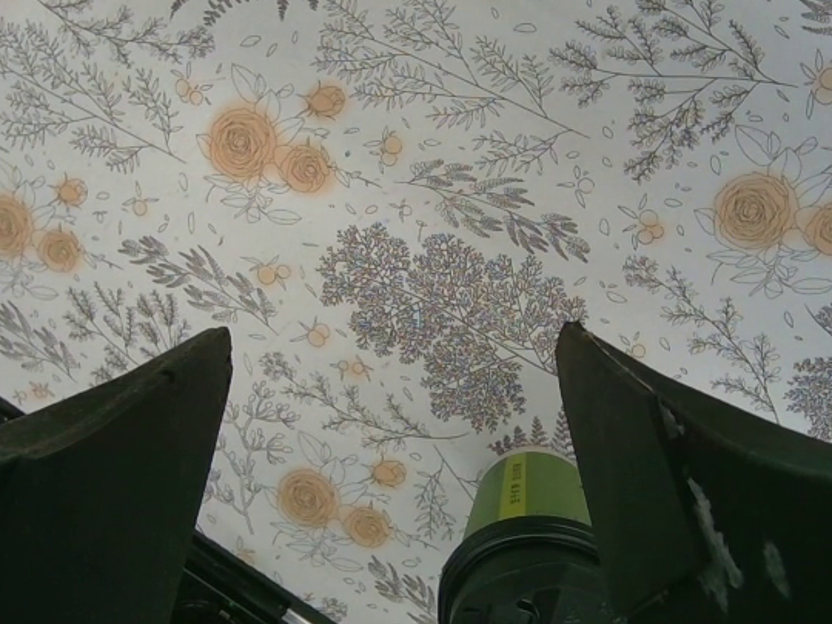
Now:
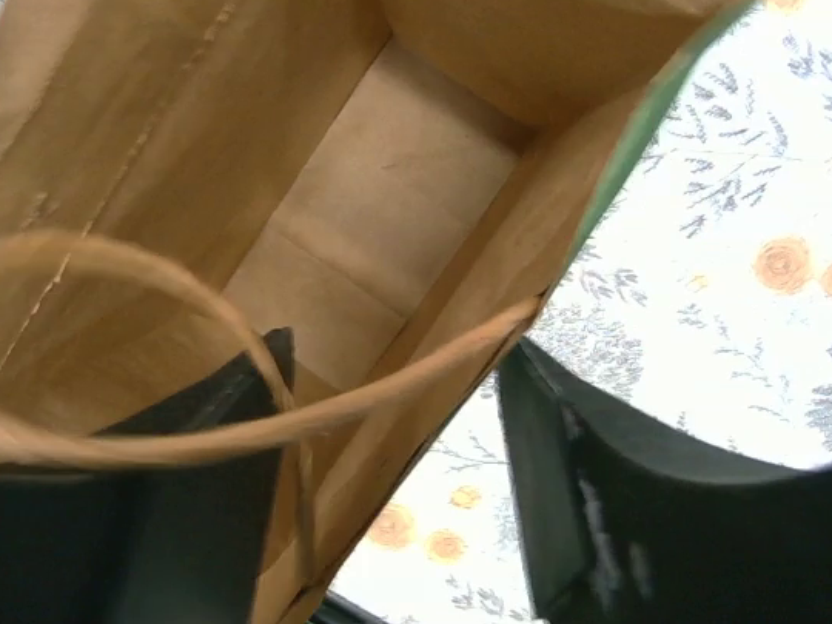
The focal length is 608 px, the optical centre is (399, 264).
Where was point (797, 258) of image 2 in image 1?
[773, 203]
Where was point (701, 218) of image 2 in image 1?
[652, 155]
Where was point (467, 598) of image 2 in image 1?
[393, 586]
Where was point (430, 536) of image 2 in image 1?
[352, 514]
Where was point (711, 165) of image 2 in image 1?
[661, 92]
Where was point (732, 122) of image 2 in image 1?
[686, 39]
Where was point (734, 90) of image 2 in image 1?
out of view
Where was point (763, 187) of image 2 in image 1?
[727, 116]
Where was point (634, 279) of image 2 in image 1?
[572, 229]
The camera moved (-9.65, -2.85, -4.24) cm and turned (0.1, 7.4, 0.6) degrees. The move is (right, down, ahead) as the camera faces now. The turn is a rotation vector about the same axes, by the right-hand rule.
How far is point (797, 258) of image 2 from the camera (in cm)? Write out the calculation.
In image 1: (773, 203)
Lens distortion: small
Corrected for the turn = (773, 203) rotated by (-0.1, -7.4, -0.6) degrees = (672, 205)
Parallax in x = 672 - 797 = -125 px
Pixels from centre = 672 - 399 = 273 px
Depth = (focal length * move right - pixels from centre * move ahead) / parallax = (608 * (-9.65) - 273 * (-4.24)) / (-125) = (-5867.2 - (-1157.52)) / (-125) = -4709.68 / (-125) = 37.7 cm
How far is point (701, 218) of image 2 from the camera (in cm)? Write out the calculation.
In image 1: (652, 155)
Lens distortion: small
Corrected for the turn = (652, 155) rotated by (-0.1, -7.4, -0.6) degrees = (563, 159)
Parallax in x = 563 - 701 = -138 px
Pixels from centre = 563 - 399 = 164 px
Depth = (focal length * move right - pixels from centre * move ahead) / parallax = (608 * (-9.65) - 164 * (-4.24)) / (-138) = (-5867.2 - (-695.36)) / (-138) = -5171.84 / (-138) = 37.5 cm
